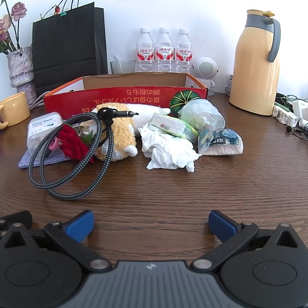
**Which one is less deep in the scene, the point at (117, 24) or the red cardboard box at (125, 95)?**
the red cardboard box at (125, 95)

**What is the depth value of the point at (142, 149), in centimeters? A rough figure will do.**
23 centimeters

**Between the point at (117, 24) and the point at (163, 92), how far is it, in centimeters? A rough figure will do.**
43 centimeters

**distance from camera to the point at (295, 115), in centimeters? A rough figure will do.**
42 centimeters

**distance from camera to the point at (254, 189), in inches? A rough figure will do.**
7 inches

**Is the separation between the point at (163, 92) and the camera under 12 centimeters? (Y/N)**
N

